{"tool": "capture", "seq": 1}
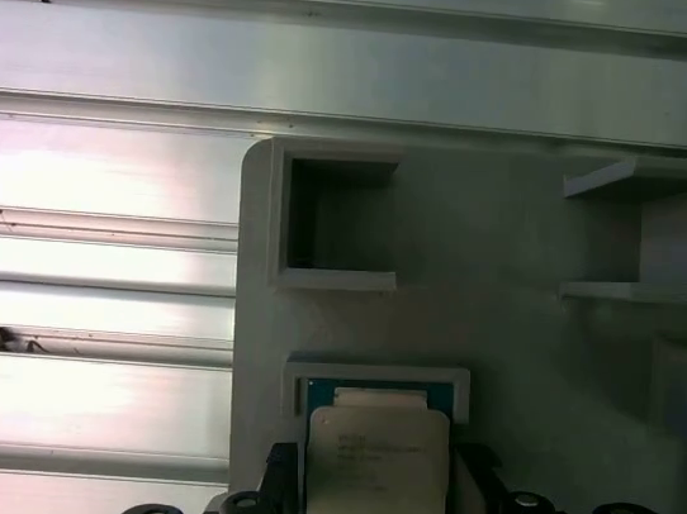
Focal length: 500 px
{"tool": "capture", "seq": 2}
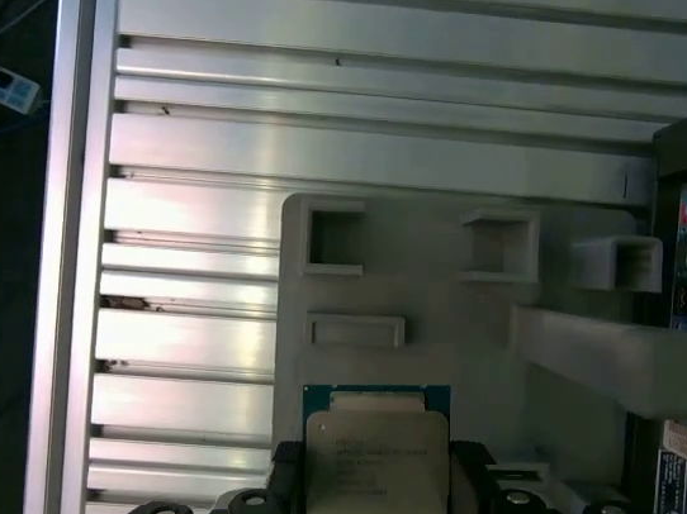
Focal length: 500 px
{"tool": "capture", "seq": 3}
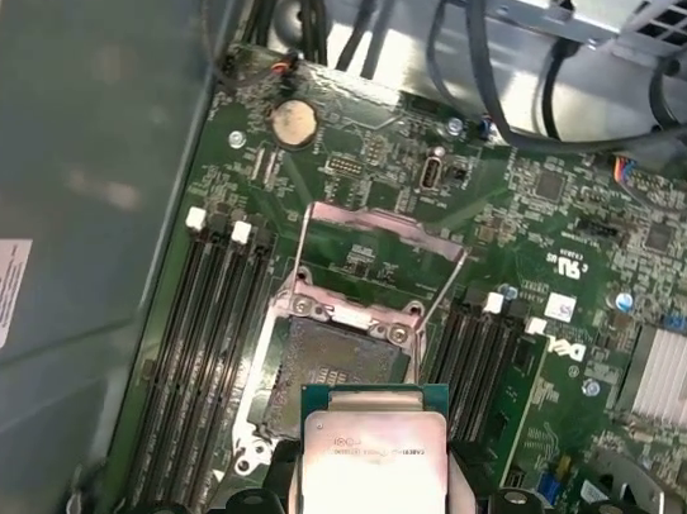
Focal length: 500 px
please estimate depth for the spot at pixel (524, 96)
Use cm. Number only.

25.1

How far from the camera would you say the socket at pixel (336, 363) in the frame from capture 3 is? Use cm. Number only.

23.4

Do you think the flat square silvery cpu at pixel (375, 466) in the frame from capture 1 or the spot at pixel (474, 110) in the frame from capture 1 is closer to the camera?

flat square silvery cpu at pixel (375, 466) in the frame from capture 1

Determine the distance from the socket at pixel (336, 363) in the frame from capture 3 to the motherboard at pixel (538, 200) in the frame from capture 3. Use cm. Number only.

12.3

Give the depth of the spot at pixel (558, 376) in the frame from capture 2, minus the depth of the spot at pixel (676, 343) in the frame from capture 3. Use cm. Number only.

7.2

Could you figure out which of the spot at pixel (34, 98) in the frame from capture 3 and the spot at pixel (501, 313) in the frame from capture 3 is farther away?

spot at pixel (501, 313) in the frame from capture 3

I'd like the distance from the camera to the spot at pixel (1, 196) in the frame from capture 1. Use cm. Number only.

16.8

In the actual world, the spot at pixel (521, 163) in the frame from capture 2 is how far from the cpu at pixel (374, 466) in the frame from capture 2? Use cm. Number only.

22.4

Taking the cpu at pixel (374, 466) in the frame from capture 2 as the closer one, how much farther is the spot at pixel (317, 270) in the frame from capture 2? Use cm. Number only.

11.4

